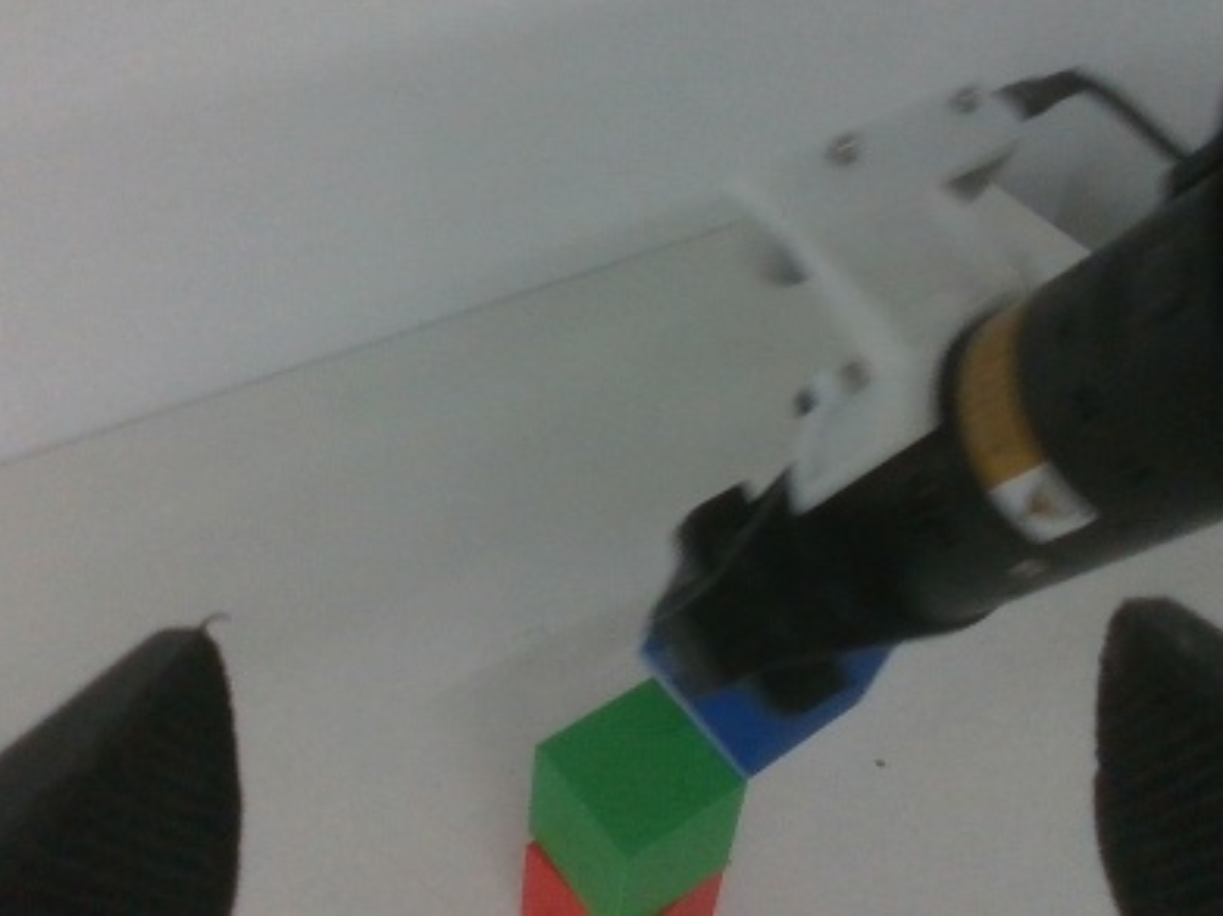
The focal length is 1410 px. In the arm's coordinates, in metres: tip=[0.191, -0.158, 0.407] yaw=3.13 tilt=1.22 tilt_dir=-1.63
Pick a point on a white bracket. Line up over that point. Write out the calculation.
White bracket: at (921, 257)
Going straight down, the gripper lands: below the image
Offset right in the image: about 0.067 m
Offset up in the image: about 0.164 m
Image right, in the arm's axes = (cos(yaw), sin(yaw)) = (cos(3.13), sin(3.13)) = (-1.000, 0.012)
Image up, in the arm's axes = (-sin(yaw), cos(yaw)) = (-0.012, -1.000)
Move = offset right * image right + offset up * image up = 0.067 * (-1.000, 0.012) + 0.164 * (-0.012, -1.000) = (-0.069, -0.163) m
Goal = tip + move = (0.191, -0.158) + (-0.069, -0.163) = (0.122, -0.321) m
Distance to move = sqrt((-0.069)^2 + (-0.163)^2) = 0.177 m
Already lined up (within 0.02 m)? 0.177 >= 0.02, so no
